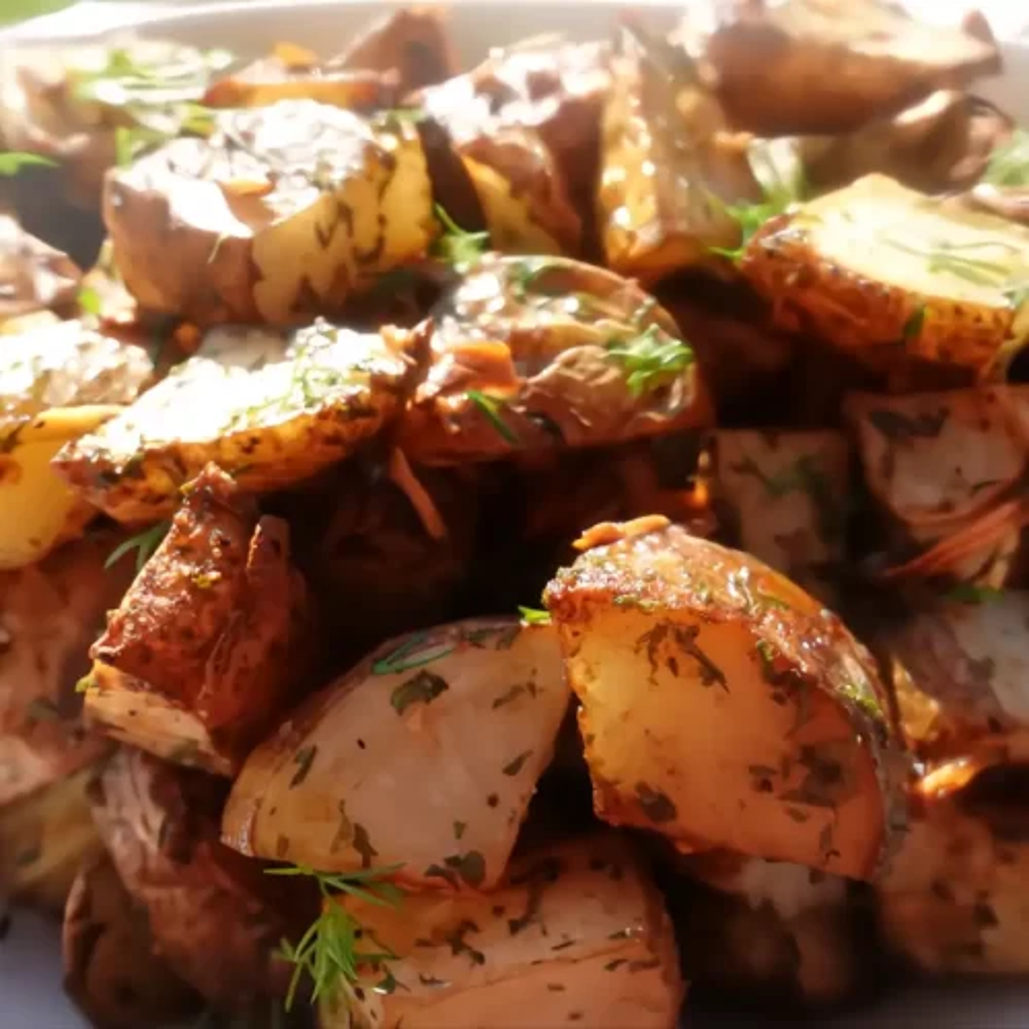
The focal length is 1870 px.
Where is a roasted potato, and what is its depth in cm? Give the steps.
Location: (247, 416)
Endpoints: (66, 478), (424, 342)
Size in pixels = sqrt((424 - 66)^2 + (478 - 342)^2) = 383 px
Real size: about 4.3 cm
Depth = focal length * real size / size in pixels = 1870 * 4.3 / 383 = 21.0 cm
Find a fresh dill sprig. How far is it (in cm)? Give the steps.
Location: (340, 933)
Endpoints: (313, 1003), (365, 869)
Size in pixels = sqrt((365 - 313)^2 + (1003 - 869)^2) = 144 px
Real size: about 1.6 cm
Depth = focal length * real size / size in pixels = 1870 * 1.6 / 144 = 20.8 cm
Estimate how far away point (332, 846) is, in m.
0.205
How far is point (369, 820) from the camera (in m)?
0.206
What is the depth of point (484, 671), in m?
0.212
